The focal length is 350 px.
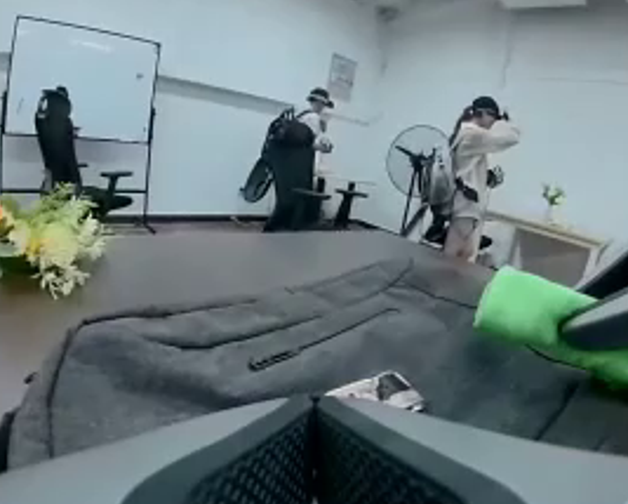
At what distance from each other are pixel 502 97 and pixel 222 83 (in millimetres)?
2951

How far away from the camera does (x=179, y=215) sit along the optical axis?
352.6cm

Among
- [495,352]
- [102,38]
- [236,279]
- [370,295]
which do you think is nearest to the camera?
[495,352]

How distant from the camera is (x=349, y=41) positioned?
406.8 centimetres

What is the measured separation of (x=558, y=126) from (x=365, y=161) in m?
2.54

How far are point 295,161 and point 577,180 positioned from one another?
2676 mm

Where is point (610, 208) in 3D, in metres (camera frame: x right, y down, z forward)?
(2.693, -0.355, 2.667)

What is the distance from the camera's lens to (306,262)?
0.66m

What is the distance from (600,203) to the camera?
107.43 inches

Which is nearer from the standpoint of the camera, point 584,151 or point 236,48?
point 584,151

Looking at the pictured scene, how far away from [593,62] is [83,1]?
463.7cm

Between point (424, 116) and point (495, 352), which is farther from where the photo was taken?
point (424, 116)

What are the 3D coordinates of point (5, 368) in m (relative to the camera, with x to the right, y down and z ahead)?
(-0.260, 0.103, 0.239)

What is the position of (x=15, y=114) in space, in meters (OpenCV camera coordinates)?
(-2.243, -0.999, 2.065)

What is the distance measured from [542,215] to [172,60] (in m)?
3.87

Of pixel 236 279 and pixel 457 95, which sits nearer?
pixel 236 279

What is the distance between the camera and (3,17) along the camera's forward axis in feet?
6.23

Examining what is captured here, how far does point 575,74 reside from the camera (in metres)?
2.73

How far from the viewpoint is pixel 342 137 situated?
449.8 centimetres

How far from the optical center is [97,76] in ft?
7.79

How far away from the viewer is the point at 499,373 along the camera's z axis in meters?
0.28

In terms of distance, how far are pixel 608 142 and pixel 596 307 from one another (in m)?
3.62

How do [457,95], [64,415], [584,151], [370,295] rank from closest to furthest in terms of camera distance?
[64,415], [370,295], [584,151], [457,95]
